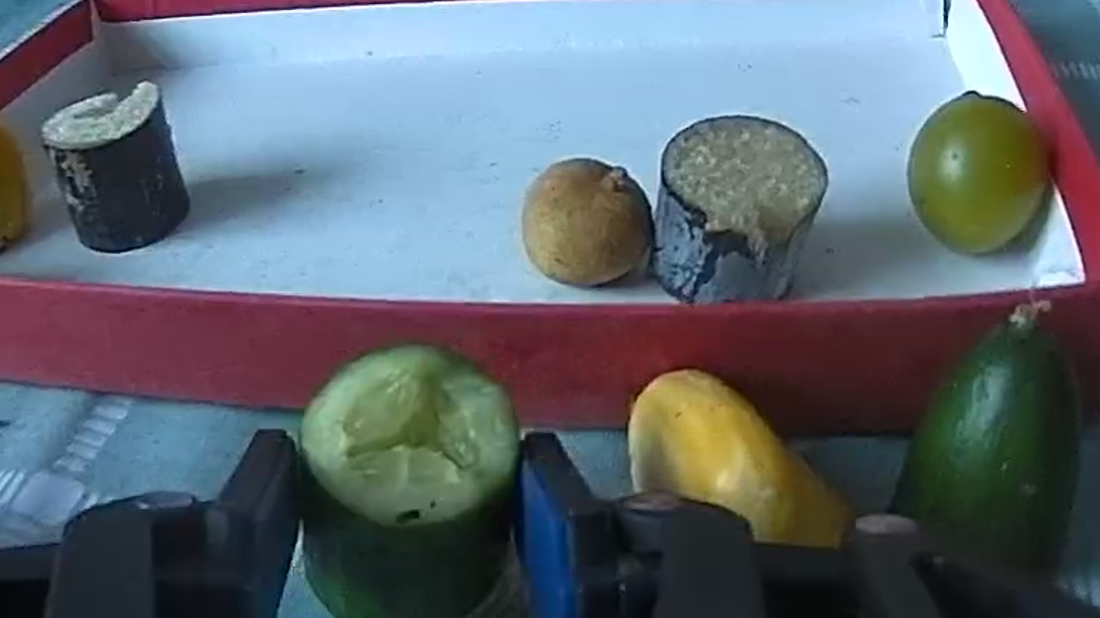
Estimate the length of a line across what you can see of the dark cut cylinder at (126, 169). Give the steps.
Real span ~ 3.3 cm
Edges: (59, 188), (176, 155)
Span in pixels = sqrt((176 - 59)**2 + (188 - 155)**2) = 122 px
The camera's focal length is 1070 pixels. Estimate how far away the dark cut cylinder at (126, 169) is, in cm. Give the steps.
Distance = focal length * real span / span in pixels = 1070 * 3.3 / 122 = 28.9 cm
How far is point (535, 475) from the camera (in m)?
0.12
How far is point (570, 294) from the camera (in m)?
0.24
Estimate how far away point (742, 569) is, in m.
0.08
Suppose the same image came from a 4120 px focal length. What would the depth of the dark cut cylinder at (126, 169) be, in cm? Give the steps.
Distance = focal length * real span / span in pixels = 4120 * 3.3 / 122 = 111.4 cm
